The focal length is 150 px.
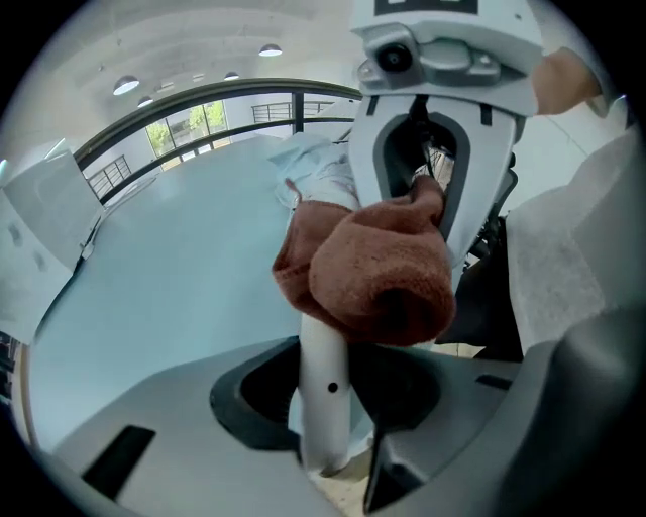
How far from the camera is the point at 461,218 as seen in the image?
0.076 m

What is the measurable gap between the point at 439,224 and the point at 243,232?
0.193m

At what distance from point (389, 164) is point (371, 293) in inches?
3.91

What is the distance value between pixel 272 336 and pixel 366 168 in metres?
0.149

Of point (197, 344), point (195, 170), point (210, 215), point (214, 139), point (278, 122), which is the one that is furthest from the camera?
point (278, 122)

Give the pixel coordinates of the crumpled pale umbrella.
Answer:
(315, 167)

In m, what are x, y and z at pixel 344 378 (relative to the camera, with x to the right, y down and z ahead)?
(0.010, 0.058, 0.063)

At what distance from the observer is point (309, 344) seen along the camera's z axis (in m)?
0.069

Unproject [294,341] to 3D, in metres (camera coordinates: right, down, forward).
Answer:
(-0.015, 0.043, 0.073)

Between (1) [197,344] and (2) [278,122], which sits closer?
(1) [197,344]

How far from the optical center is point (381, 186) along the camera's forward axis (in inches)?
4.11

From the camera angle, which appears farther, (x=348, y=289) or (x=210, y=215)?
(x=210, y=215)

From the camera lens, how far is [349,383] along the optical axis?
64mm

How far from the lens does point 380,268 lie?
0.066 m

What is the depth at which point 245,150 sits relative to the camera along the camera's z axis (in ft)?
1.261

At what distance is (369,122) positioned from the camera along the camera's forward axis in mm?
92

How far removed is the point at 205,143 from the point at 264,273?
0.786m

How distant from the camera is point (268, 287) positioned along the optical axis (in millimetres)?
131
